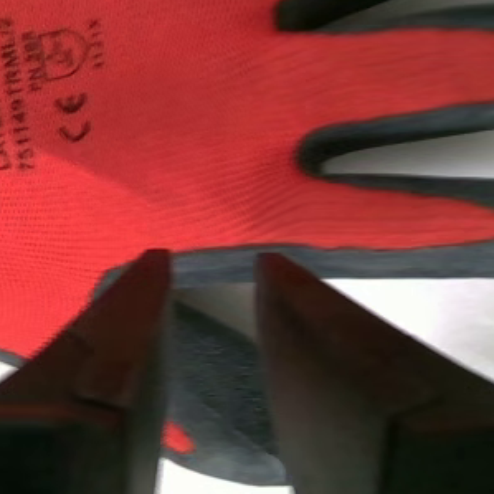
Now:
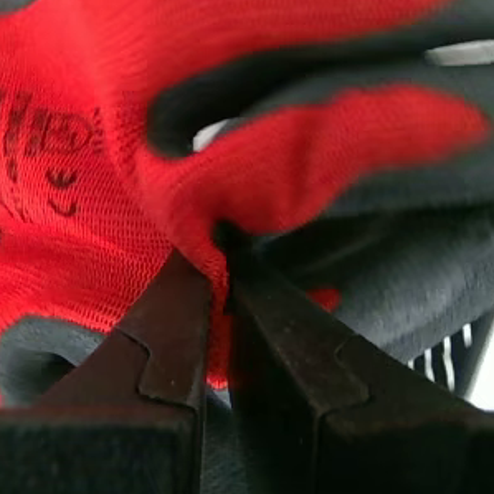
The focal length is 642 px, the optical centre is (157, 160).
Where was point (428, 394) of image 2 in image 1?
on the gripper
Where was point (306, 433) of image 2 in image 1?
on the gripper
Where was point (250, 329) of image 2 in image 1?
on the gripper
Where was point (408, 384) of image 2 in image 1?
on the gripper
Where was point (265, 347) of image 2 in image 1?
on the gripper
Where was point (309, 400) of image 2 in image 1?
on the gripper
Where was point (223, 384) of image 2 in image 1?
on the gripper
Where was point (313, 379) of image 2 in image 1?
on the gripper
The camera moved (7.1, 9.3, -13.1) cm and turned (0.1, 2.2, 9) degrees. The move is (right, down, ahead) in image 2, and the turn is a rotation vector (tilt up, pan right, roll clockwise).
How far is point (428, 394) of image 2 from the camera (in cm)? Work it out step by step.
In image 1: it moves with the camera, so can't triangulate
Estimated depth: about 6.0 cm
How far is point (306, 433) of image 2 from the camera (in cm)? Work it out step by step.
In image 1: it moves with the camera, so can't triangulate
Estimated depth: about 6.1 cm
